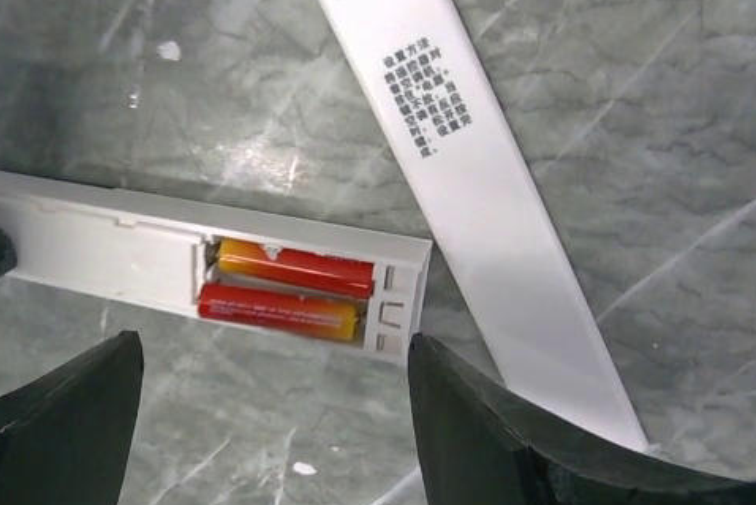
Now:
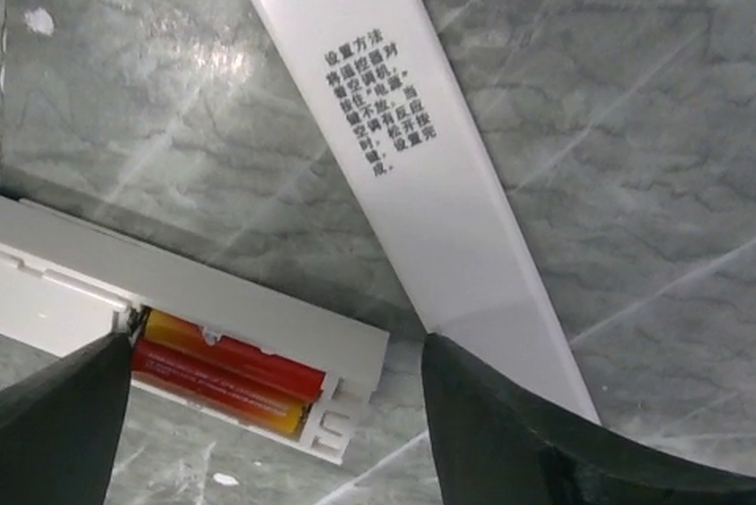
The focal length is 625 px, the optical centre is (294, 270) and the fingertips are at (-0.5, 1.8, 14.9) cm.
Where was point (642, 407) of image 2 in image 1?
[694, 364]
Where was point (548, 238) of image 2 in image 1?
[587, 201]
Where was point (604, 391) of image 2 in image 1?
[656, 349]
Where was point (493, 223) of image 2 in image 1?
[519, 196]
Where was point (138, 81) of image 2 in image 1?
[243, 92]
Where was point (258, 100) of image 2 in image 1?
[339, 100]
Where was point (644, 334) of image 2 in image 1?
[685, 288]
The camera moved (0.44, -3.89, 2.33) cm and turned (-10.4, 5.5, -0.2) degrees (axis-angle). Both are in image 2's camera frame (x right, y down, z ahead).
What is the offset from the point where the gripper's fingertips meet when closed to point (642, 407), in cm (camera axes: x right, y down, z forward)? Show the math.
Match in image 1: (694, 364)
Lens distortion: small
With the camera's turn undone = (694, 364) rotated by (10.4, -5.5, 0.2) degrees = (610, 249)
Disparity in y = 249 − 407 = -158 px
Pixels from centre = 249 − 270 = -21 px
Depth = (focal length × move down − pixels from centre × move ahead) / disparity = (625 × (-3.89) − (-21) × 2.33) / (-158) = (-2431.25 − (-48.93)) / (-158) = -2382.32 / (-158) = 15.1 cm
Right of the camera = (x − centre x) × depth / focal length = (642 − 294) × 15.1 / 625 = 8.4 cm
Down from the camera = (y − centre y) × depth / focal length = (407 − 270) × 15.1 / 625 = 3.3 cm
From the fingertips = (right, down, depth) − fingertips = (8.4, 3.3, 15.1) − (-0.5, 1.8, 14.9) = (8.9, 1.5, 0.2) cm
If I closed now, would that point be between the fingertips? no
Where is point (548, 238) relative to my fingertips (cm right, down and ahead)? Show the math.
Match in image 1: (587, 201)
Lens distortion: small
With the camera's turn undone = (587, 201) rotated by (10.4, -5.5, 0.2) degrees = (526, 89)
Disparity in y = 89 − 238 = -149 px
Pixels from centre = 89 − 270 = -181 px
Depth = (focal length × move down − pixels from centre × move ahead) / disparity = (625 × (-3.89) − (-181) × 2.33) / (-149) = (-2431.25 − (-421.73)) / (-149) = -2009.52 / (-149) = 13.5 cm
Right of the camera = (x − centre x) × depth / focal length = (548 − 294) × 13.5 / 625 = 5.5 cm
Down from the camera = (y − centre y) × depth / focal length = (238 − 270) × 13.5 / 625 = -0.7 cm
From the fingertips = (right, down, depth) − fingertips = (5.5, -0.7, 13.5) − (-0.5, 1.8, 14.9) = (6.0, -2.5, -1.4) cm
If I closed now, would that point be between the fingertips? no
